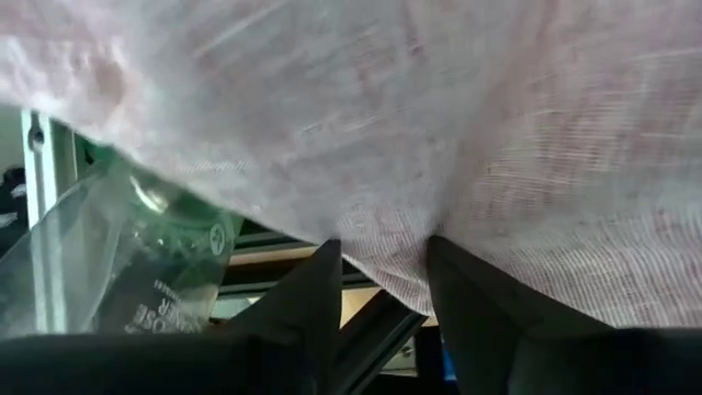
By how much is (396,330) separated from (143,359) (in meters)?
0.148

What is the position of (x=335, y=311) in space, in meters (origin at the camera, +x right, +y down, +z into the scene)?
(-0.004, 0.027, 0.087)

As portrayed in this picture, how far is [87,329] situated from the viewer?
6.23 inches

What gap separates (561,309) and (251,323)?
0.176 feet

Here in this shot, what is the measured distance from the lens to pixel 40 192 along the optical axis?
0.188m

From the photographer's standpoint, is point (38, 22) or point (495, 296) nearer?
point (495, 296)

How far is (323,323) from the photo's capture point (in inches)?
2.91

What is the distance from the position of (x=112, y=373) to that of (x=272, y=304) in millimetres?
31

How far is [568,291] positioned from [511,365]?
5.9 cm

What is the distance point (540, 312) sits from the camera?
61 millimetres

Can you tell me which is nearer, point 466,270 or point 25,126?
point 466,270

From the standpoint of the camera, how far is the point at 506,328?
6.4 centimetres

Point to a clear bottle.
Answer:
(133, 252)

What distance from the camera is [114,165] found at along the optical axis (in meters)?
0.201

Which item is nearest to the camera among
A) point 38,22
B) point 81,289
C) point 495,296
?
point 495,296

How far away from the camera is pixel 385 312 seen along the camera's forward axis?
17.2 centimetres

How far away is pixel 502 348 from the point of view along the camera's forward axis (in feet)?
0.216

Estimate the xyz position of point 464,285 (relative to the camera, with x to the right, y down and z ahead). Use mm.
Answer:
(26, 20, 81)
